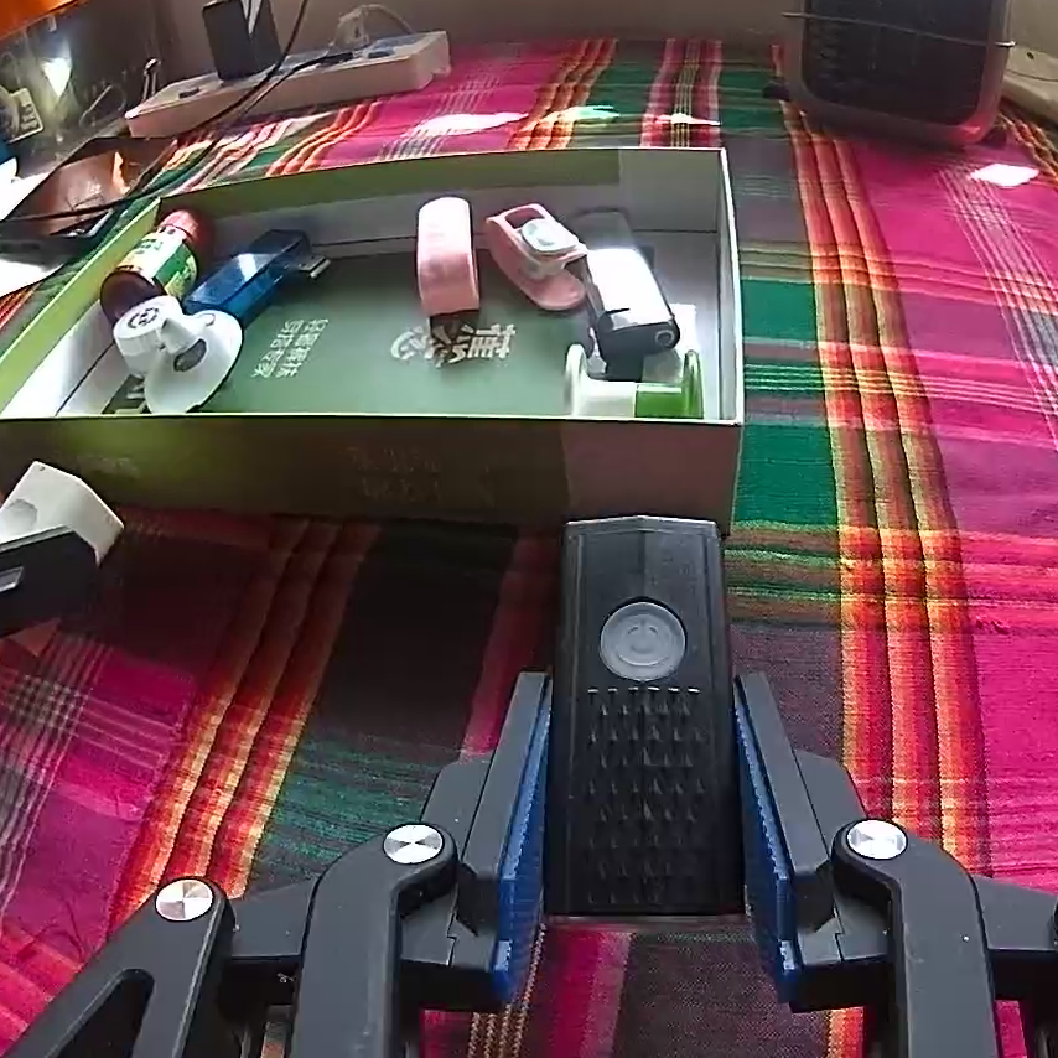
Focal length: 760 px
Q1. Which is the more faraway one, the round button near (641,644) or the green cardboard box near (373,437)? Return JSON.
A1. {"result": "green cardboard box"}

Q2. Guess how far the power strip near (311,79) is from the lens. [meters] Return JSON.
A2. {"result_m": 0.425}

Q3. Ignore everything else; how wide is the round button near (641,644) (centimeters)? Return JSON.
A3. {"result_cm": 1.3}

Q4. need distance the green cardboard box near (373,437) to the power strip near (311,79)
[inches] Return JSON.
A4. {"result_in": 16.2}

